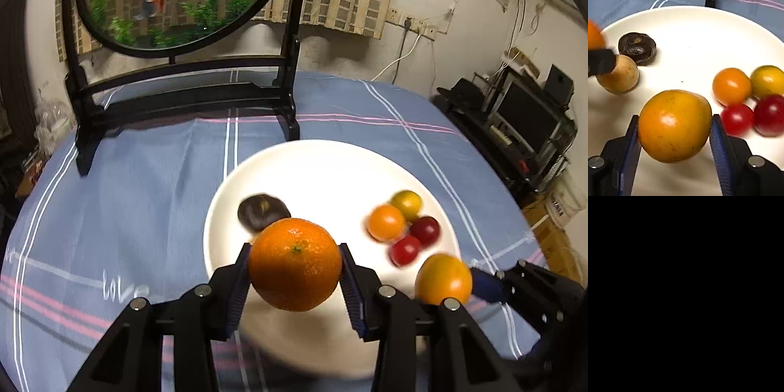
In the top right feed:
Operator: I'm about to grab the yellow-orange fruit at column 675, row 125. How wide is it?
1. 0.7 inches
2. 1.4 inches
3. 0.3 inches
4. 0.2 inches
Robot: 2
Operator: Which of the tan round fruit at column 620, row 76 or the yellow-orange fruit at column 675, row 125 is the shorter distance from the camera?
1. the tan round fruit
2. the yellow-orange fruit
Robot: 2
